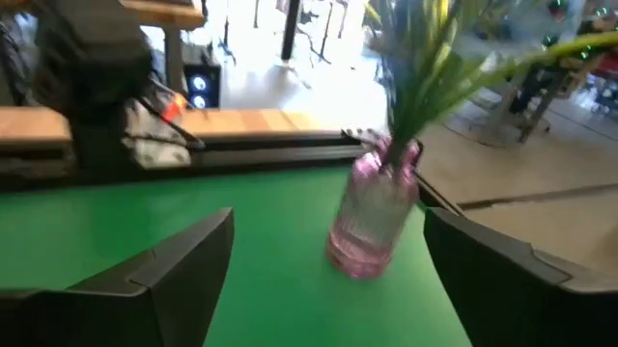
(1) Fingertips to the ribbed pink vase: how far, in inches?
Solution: 5.6 inches.
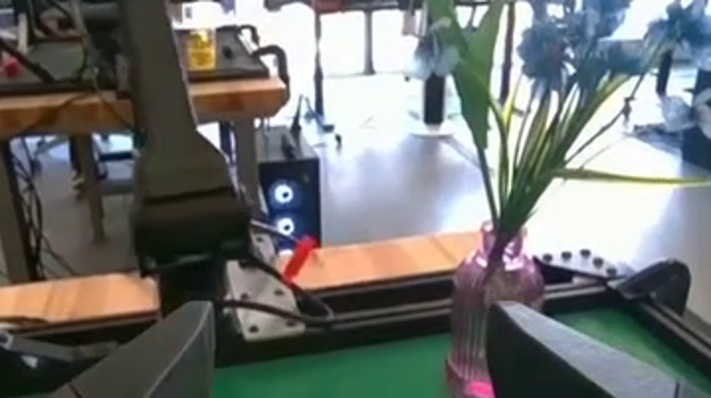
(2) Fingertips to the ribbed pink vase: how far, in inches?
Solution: 13.3 inches.
